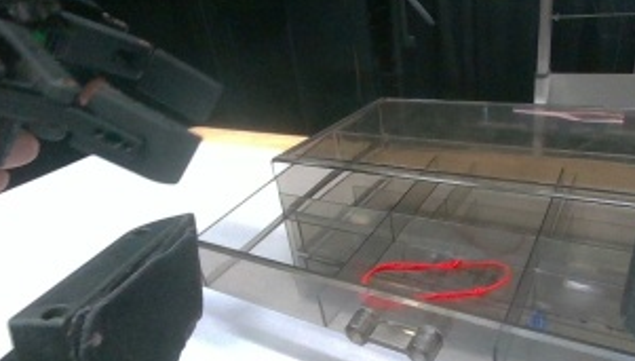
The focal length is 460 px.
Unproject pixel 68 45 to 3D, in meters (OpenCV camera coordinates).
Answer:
(-0.112, -0.061, 0.225)

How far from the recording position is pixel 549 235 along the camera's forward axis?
19.6cm

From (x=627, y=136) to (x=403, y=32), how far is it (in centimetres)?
154.1

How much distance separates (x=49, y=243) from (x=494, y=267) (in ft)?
1.369

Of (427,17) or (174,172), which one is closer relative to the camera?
(174,172)

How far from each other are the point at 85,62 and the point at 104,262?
0.607 feet

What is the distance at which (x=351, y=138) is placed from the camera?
0.320 m

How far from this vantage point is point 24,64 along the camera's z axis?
0.166m

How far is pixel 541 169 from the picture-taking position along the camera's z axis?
0.281 meters

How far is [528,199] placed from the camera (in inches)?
7.72

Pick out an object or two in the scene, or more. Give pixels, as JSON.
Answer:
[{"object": "small clear handle", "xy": [395, 336]}]

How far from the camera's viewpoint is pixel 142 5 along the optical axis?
1432 millimetres

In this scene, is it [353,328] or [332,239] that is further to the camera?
[332,239]

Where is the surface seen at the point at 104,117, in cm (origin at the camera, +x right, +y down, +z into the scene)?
(-7.4, -2.2, 17.1)

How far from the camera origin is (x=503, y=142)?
300 millimetres

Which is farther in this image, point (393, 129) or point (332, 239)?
point (393, 129)

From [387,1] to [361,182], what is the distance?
61.00 inches

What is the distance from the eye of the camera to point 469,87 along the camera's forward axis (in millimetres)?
2047
